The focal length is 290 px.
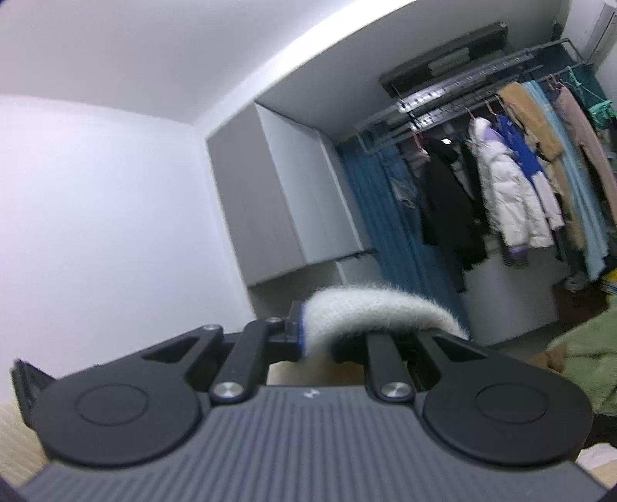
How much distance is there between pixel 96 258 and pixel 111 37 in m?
1.155

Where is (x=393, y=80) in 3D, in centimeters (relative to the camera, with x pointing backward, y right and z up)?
(-187.5, 62.2, 122.1)

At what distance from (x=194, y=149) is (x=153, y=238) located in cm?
79.3

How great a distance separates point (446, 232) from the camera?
4.784ft

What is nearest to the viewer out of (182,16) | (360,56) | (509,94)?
(182,16)

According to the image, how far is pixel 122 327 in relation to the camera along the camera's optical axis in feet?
3.681

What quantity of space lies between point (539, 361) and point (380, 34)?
6.124 ft

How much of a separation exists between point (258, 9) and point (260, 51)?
333 mm

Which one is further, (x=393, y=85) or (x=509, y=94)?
(x=393, y=85)

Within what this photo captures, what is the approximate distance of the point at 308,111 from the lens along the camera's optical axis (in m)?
2.073

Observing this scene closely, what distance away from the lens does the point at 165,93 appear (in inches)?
58.60

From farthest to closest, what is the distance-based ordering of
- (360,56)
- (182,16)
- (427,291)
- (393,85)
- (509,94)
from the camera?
(427,291), (393,85), (360,56), (509,94), (182,16)

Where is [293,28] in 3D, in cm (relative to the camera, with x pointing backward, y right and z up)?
(-140.6, -11.8, 130.9)

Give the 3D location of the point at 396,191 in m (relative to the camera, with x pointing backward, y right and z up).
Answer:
(-2.063, 0.635, 0.367)

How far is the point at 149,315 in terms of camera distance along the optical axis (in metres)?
1.274

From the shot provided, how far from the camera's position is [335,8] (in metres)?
1.339

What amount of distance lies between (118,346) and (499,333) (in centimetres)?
281.5

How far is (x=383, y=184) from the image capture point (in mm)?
2571

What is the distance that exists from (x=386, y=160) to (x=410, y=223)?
62.0 centimetres

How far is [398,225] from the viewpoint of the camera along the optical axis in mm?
2504

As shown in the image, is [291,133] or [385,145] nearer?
[291,133]

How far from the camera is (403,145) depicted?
2.374 meters

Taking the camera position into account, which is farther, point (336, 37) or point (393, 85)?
point (393, 85)
